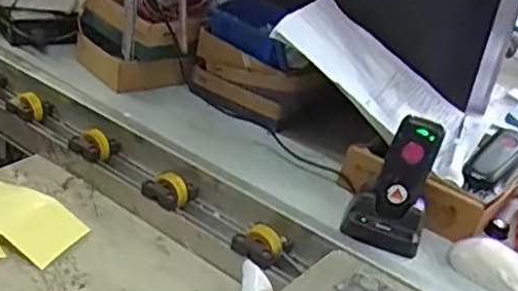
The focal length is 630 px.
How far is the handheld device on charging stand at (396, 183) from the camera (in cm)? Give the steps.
Edges: (419, 116), (375, 247)
Actual span ~ 15.5 cm
Apparent span = sqrt((419 - 375)**2 + (247 - 116)**2) = 138 px
Depth = focal length * actual span / apparent span = 630 * 15.5 / 138 = 70.8 cm
